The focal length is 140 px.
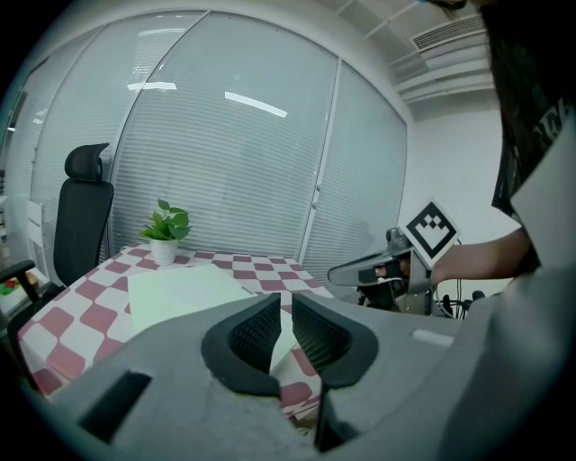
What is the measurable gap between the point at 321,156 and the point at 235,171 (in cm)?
49.9

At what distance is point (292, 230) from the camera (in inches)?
30.08

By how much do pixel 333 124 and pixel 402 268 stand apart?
951 millimetres

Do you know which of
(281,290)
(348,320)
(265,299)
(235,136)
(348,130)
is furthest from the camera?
(348,130)

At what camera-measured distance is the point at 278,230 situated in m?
0.735

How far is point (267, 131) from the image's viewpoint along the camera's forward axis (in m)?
0.603

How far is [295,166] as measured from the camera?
2.290 feet

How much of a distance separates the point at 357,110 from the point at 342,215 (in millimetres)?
856

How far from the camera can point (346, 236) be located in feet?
3.104

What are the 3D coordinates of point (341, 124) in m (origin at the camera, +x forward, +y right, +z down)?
(0.759, 0.359, -0.708)

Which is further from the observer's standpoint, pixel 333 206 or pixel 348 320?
pixel 333 206

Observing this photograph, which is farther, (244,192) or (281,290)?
(244,192)

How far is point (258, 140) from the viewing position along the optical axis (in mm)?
597

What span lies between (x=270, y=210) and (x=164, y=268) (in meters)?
0.528

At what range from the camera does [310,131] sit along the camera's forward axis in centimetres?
68.9

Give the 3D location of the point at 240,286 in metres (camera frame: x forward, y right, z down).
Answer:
(0.310, -0.118, 0.144)

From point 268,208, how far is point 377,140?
1102 mm

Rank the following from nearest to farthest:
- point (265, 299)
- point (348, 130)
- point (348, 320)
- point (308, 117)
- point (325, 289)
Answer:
point (348, 320)
point (265, 299)
point (325, 289)
point (308, 117)
point (348, 130)

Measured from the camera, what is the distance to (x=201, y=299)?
23.4 centimetres

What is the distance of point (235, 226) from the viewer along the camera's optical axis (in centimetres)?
64.4

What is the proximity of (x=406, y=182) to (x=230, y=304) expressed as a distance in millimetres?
1809

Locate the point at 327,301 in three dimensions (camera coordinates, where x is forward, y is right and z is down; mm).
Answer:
(89, 27, 52)

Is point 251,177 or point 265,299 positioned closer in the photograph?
point 265,299
